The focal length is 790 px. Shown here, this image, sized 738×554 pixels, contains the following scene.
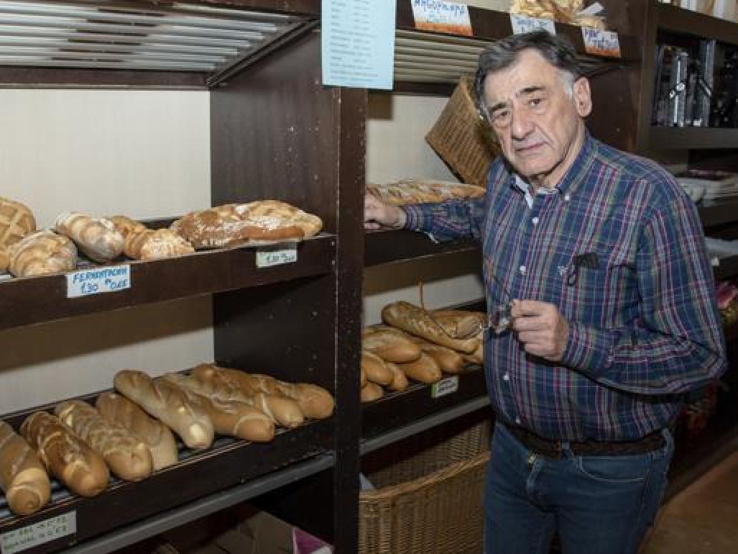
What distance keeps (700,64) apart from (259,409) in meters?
2.33

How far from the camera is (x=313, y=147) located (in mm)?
1638

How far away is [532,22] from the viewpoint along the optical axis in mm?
1974

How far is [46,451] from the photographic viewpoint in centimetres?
145

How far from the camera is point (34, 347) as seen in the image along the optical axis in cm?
177

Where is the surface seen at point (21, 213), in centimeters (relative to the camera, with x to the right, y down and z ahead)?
(-66, -12, 151)

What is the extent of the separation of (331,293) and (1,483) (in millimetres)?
712

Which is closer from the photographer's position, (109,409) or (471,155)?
(109,409)

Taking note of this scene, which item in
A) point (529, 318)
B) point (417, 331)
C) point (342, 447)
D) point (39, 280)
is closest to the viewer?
point (39, 280)

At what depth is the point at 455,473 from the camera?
7.32ft

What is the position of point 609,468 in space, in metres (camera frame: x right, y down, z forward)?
(0.50, 0.40, 1.65)

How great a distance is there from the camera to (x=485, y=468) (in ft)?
7.61

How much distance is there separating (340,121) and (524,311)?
1.71 feet

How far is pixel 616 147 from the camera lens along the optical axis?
2.51 meters

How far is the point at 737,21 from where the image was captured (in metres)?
3.19

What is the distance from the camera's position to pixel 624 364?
1.53m

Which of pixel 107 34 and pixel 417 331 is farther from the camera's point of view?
pixel 417 331

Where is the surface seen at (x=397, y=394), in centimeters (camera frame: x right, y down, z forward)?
(7, 29, 196)

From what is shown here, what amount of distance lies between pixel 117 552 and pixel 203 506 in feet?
2.07

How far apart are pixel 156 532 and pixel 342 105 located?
89cm

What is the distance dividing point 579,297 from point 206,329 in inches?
38.4

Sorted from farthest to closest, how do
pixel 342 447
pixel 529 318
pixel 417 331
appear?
pixel 417 331, pixel 342 447, pixel 529 318

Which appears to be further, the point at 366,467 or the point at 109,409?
the point at 366,467
